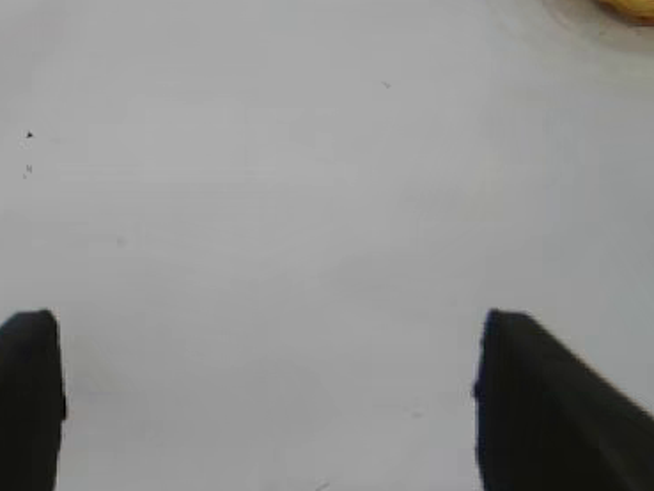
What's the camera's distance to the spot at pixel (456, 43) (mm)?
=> Around 471 mm.
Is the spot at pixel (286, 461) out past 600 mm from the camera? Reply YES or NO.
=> NO
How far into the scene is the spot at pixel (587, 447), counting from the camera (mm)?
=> Maybe 91 mm.
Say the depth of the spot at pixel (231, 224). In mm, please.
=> Somewhere near 415 mm.
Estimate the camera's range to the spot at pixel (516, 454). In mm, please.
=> It's 111 mm away.
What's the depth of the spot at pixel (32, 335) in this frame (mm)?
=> That's 108 mm.
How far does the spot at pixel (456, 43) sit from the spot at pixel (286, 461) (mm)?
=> Looks like 233 mm.
